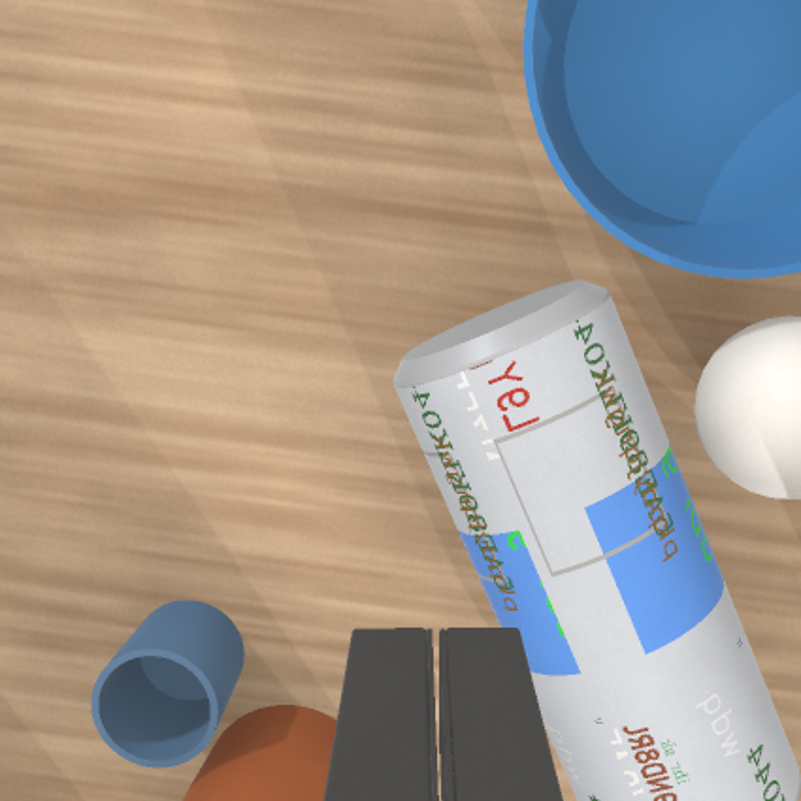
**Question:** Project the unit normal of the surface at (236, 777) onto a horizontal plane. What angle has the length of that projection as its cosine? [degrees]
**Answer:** 2

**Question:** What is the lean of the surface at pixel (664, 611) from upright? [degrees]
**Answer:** 68

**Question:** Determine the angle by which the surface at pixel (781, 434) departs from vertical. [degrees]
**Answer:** 68

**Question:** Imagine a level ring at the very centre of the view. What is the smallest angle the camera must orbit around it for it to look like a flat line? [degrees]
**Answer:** 79

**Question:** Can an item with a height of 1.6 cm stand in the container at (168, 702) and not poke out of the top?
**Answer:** Yes.

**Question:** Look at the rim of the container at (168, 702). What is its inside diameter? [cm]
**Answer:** 2.8

